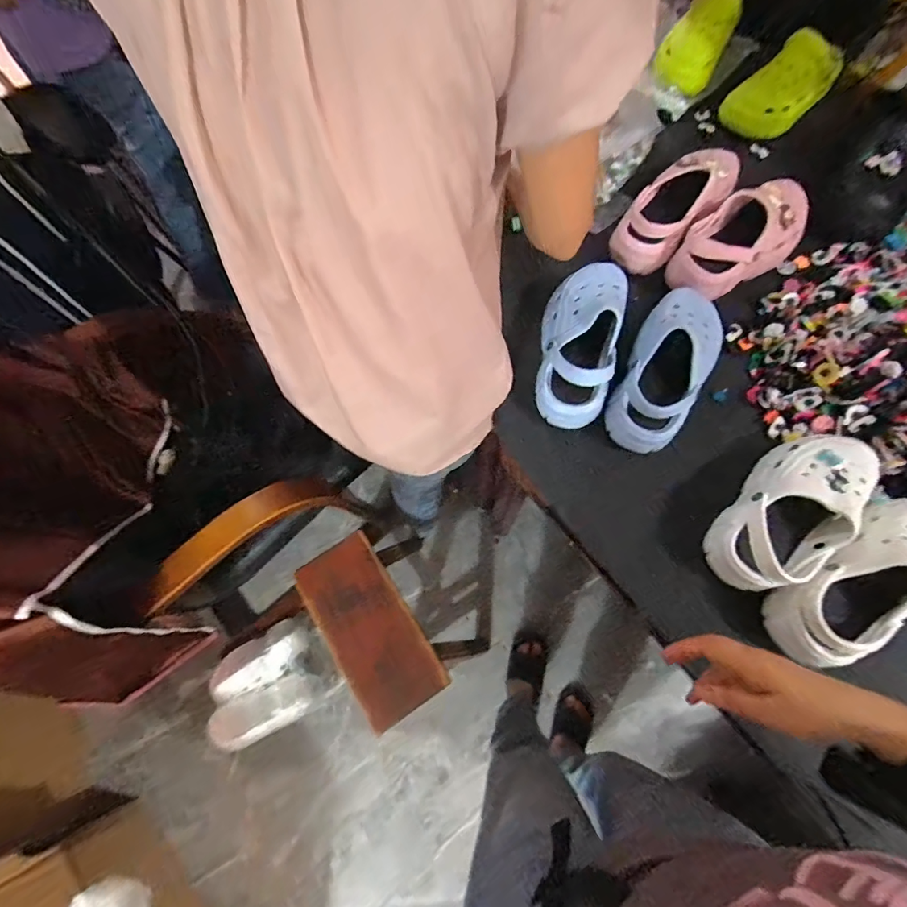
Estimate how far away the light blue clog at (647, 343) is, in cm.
64.5
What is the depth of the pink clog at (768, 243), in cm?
71.5
